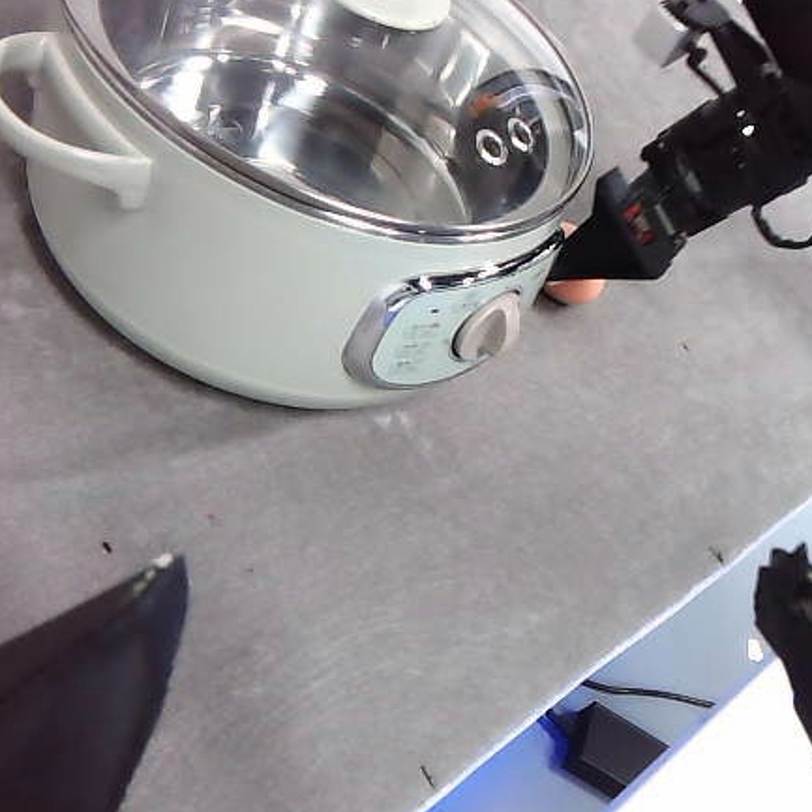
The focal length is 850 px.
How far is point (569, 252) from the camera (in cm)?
50.7
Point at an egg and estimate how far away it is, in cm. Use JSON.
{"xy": [576, 295], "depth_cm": 54.2}
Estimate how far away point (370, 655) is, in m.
0.36
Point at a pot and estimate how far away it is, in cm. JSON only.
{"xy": [267, 205], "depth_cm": 30.6}
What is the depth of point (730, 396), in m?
0.57
